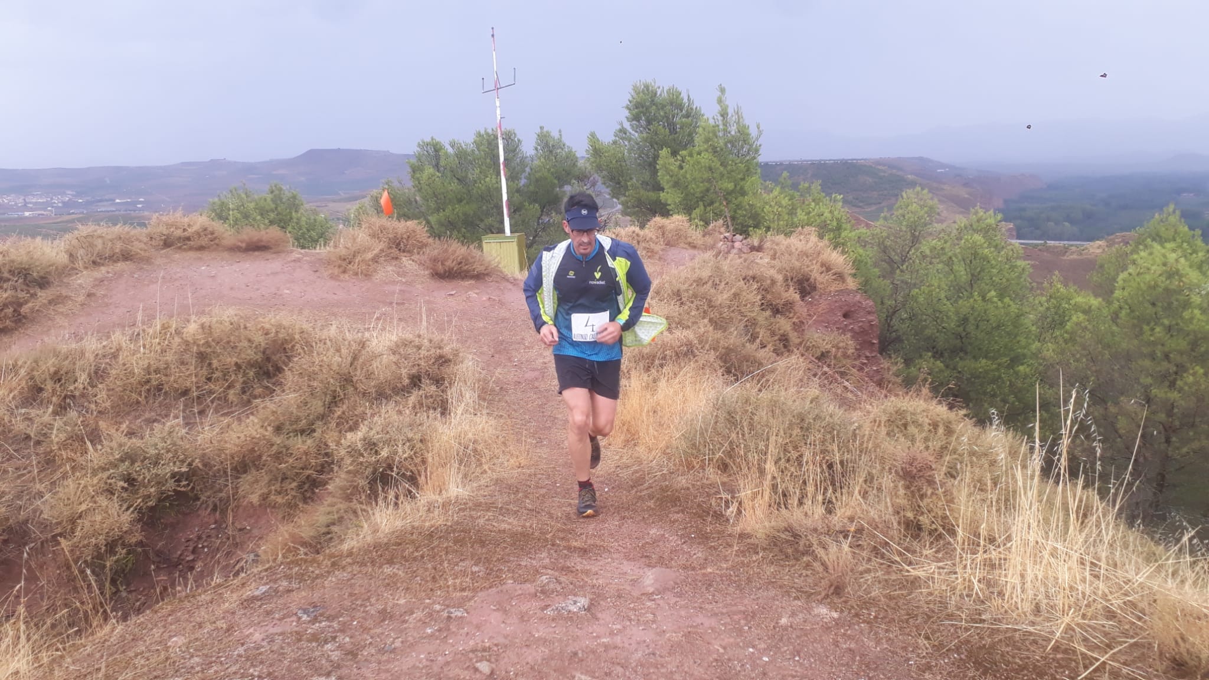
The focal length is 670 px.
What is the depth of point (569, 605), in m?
2.746
